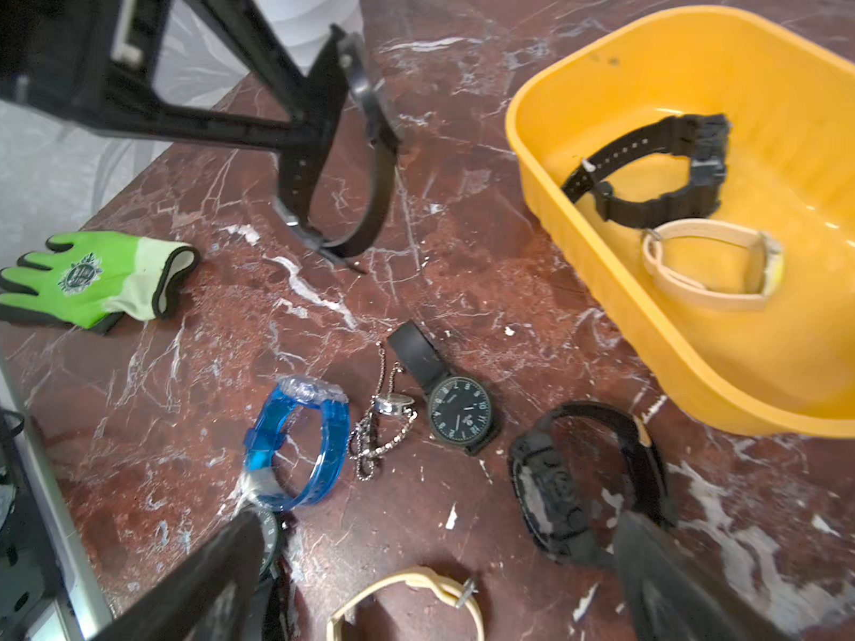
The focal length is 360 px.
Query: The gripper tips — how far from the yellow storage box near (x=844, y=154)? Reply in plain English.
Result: Something like 0.287 meters.
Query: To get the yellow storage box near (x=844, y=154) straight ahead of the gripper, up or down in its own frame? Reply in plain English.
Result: In gripper coordinates, pointing straight at the yellow storage box near (x=844, y=154) requires the gripper to move up.
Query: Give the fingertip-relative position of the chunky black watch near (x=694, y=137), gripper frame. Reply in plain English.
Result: The chunky black watch near (x=694, y=137) is 0.151 meters right, 0.084 meters up and 0.174 meters forward.
